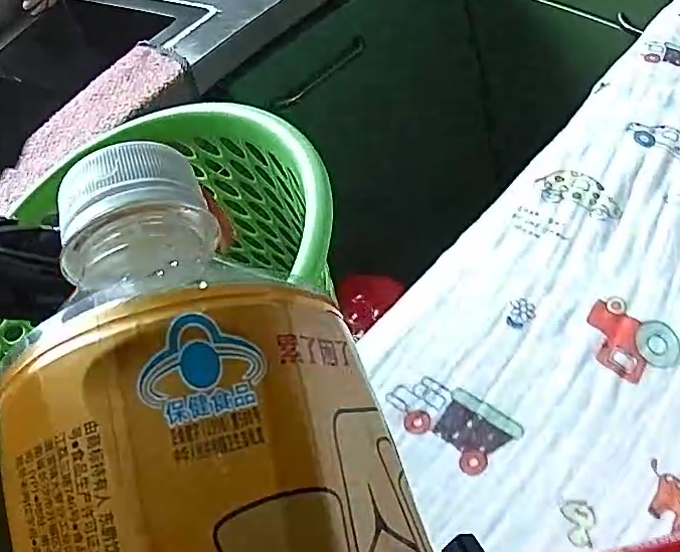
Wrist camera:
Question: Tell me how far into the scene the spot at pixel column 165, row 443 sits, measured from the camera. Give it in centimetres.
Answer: 7.6 centimetres

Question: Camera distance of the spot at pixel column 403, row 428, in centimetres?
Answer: 25.4 centimetres

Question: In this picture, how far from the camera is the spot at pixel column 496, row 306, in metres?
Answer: 0.277 metres

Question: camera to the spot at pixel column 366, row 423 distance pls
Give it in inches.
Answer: 3.9 inches

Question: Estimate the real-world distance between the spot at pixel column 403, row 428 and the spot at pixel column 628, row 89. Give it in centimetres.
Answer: 25.1 centimetres

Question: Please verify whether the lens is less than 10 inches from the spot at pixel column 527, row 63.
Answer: No

